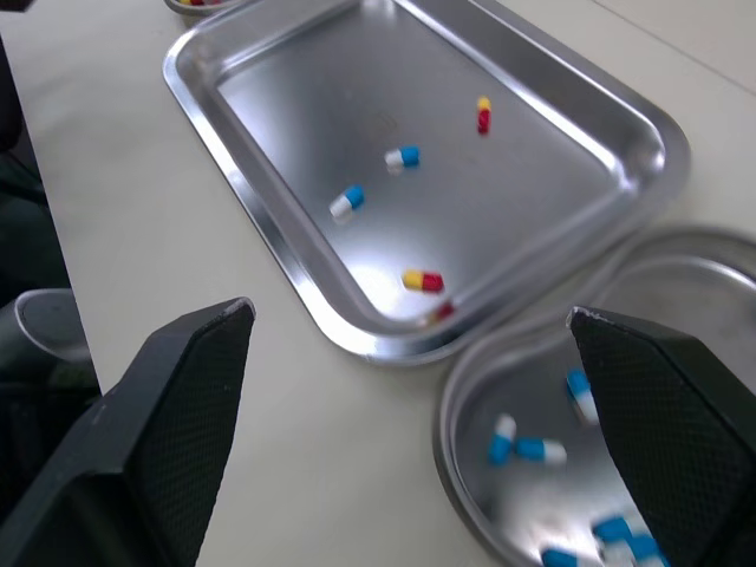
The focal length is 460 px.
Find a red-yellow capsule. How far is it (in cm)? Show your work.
Pixel: (418, 280)
Edge pixels: (402, 278), (443, 284)
Size in pixels = sqrt((443 - 402)^2 + (284 - 278)^2) = 41 px
Real size: about 2.1 cm
Depth = focal length * real size / size in pixels = 460 * 2.1 / 41 = 23.6 cm
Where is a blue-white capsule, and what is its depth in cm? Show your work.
Pixel: (549, 451)
Edge pixels: (515, 446), (566, 454)
Size in pixels = sqrt((566 - 515)^2 + (454 - 446)^2) = 52 px
Real size: about 2.1 cm
Depth = focal length * real size / size in pixels = 460 * 2.1 / 52 = 18.6 cm
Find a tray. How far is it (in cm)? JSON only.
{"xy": [298, 91], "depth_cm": 31.8}
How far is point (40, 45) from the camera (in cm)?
38.8
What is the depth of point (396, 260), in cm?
24.3
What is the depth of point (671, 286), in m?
0.208
